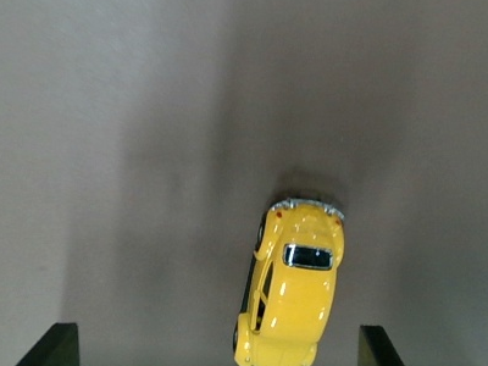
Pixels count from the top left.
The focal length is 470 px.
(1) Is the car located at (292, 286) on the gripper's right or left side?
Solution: right
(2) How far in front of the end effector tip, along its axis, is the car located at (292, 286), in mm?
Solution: 71 millimetres
